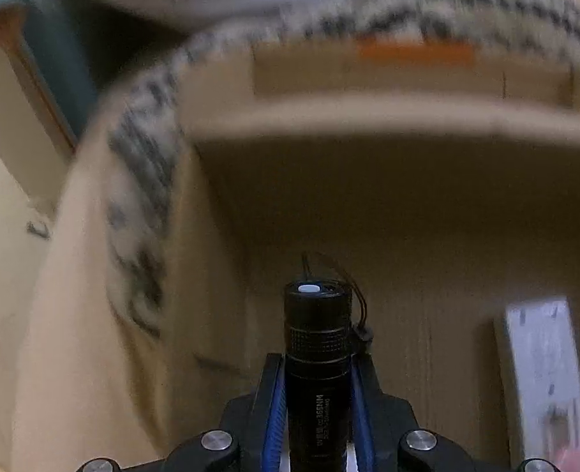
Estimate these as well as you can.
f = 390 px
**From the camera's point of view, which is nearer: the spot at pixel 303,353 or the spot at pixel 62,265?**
spot at pixel 303,353

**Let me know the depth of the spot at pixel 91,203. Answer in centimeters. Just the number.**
34.6

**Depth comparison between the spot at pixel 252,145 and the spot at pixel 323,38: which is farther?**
spot at pixel 323,38

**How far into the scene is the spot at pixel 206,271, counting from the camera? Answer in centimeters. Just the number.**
16.0

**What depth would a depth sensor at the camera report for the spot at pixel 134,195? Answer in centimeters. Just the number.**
23.5

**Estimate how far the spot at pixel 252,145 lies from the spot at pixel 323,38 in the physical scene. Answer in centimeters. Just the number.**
22.6

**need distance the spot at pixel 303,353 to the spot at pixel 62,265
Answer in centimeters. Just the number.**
28.6

